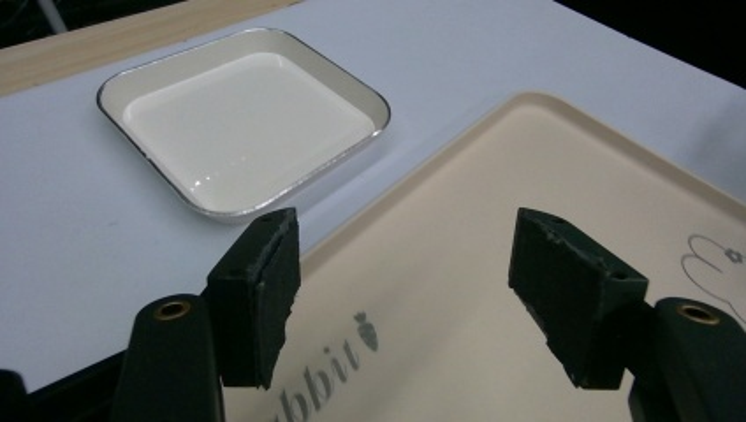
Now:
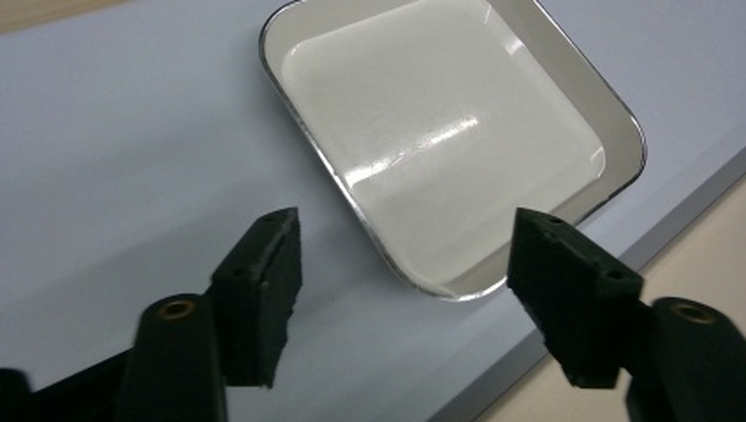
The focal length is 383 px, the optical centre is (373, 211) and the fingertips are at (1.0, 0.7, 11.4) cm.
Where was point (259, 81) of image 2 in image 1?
[103, 123]
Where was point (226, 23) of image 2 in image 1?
[79, 95]
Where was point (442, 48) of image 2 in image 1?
[247, 85]
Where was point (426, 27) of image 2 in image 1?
[235, 76]
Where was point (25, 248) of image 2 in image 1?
out of view
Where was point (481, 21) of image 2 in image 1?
[277, 66]
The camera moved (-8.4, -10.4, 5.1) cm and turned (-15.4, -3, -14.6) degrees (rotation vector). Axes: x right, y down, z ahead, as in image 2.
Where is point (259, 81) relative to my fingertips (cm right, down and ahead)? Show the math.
Same point in image 1: (103, 123)
Lens distortion: small
With the camera's turn undone = (103, 123) rotated by (15.4, 3, 14.6) degrees = (146, -62)
Parallax in y = -62 - 81 = -143 px
Pixels from centre = -62 - 211 = -273 px
Depth = (focal length * move down - pixels from centre * move ahead) / parallax = (383 * (-10.4) - (-273) * 5.1) / (-143) = (-3983.2 - (-1392.3)) / (-143) = -2590.9 / (-143) = 18.1 cm
Right of the camera = (x - centre x) * depth / focal length = (259 - 373) * 18.1 / 383 = -5.4 cm
Down from the camera = (y - centre y) * depth / focal length = (81 - 211) * 18.1 / 383 = -6.1 cm
From the fingertips = (right, down, depth) - fingertips = (-5.4, -6.1, 18.1) - (1.0, 0.7, 11.4) = (-6.4, -6.8, 6.7) cm
Between the fingers? no
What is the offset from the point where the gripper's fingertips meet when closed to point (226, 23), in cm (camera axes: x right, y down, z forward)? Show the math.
Same point in image 1: (79, 95)
Lens distortion: small
With the camera's turn undone = (79, 95) rotated by (15.4, 3, 14.6) degrees = (123, -104)
Parallax in y = -104 - 23 = -127 px
Pixels from centre = -104 - 211 = -315 px
Depth = (focal length * move down - pixels from centre * move ahead) / parallax = (383 * (-10.4) - (-315) * 5.1) / (-127) = (-3983.2 - (-1606.5)) / (-127) = -2376.7 / (-127) = 18.7 cm
Right of the camera = (x - centre x) * depth / focal length = (226 - 373) * 18.7 / 383 = -7.2 cm
Down from the camera = (y - centre y) * depth / focal length = (23 - 211) * 18.7 / 383 = -9.2 cm
From the fingertips = (right, down, depth) - fingertips = (-7.2, -9.2, 18.7) - (1.0, 0.7, 11.4) = (-8.2, -9.9, 7.3) cm
Between the fingers? no
